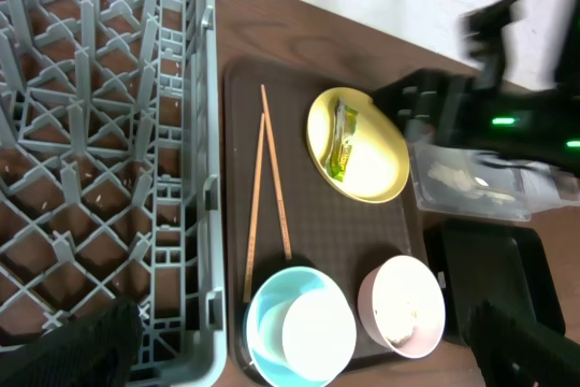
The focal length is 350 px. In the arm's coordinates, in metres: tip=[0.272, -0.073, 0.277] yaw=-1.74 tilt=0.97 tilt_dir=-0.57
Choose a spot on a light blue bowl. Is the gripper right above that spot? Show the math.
Light blue bowl: pixel (300, 280)
Going straight down, the gripper lands at: (151, 333)
Error right in the picture ~ 0.135 m
Error up in the picture ~ 0.055 m
Picture right, in the arm's axes = (cos(yaw), sin(yaw)) = (cos(-1.74), sin(-1.74)) = (-0.168, -0.986)
Picture up, in the arm's axes = (-sin(yaw), cos(yaw)) = (0.986, -0.168)
Move = error right * picture right + error up * picture up = 0.135 * (-0.168, -0.986) + 0.055 * (0.986, -0.168) = (0.032, -0.142) m
Goal = tip + move = (0.272, -0.073) + (0.032, -0.142) = (0.304, -0.215) m
Length of the move = sqrt(0.032**2 + (-0.142)**2) = 0.146 m
Lined up (within 0.02 m)? 0.146 >= 0.02, so no
